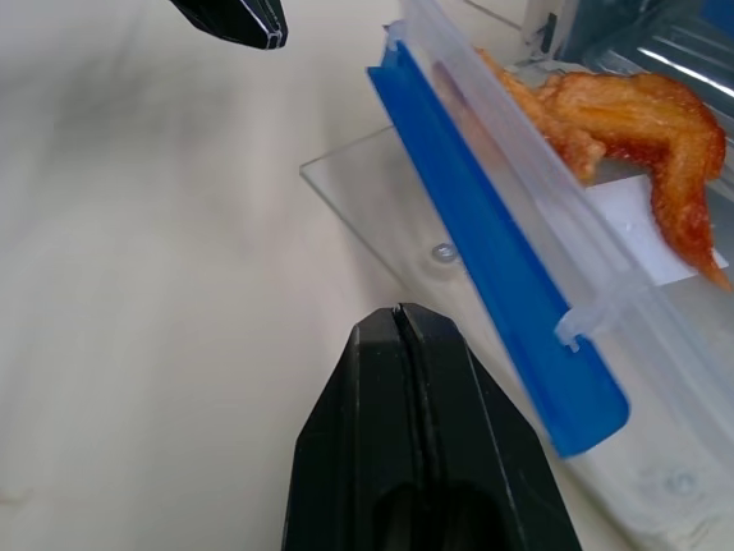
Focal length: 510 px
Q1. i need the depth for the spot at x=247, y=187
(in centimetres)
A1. 24.5 cm

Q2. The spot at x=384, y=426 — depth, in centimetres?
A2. 6.1 cm

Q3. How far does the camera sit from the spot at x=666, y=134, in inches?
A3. 7.4 in

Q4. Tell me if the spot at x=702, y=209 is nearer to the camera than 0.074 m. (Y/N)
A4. N

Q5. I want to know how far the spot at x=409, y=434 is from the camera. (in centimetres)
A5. 6.1 cm

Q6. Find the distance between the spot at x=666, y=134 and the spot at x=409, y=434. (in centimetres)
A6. 18.2 cm

